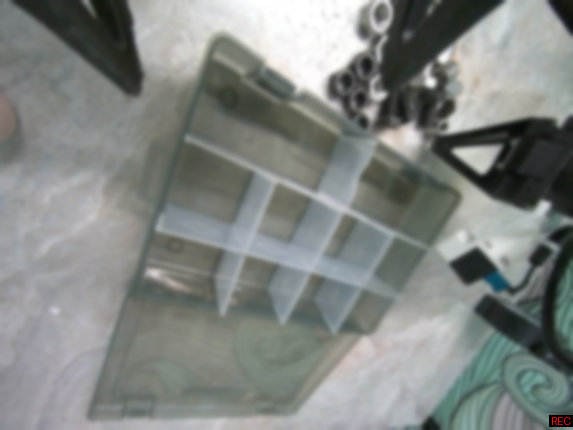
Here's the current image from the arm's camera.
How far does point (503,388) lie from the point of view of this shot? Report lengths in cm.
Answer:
The depth is 58.9 cm.
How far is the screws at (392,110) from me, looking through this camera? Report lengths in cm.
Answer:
25.7 cm from the camera.
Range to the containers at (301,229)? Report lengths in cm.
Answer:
Close to 27.1 cm.
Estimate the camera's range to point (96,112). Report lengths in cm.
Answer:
Estimated at 17.6 cm.
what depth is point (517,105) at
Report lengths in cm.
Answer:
That's 34.0 cm.
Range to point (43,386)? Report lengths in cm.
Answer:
It's 23.9 cm away.
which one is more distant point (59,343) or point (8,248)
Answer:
Point (59,343), it's more distant.
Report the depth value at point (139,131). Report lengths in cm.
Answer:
It's roughly 19.1 cm from the lens.
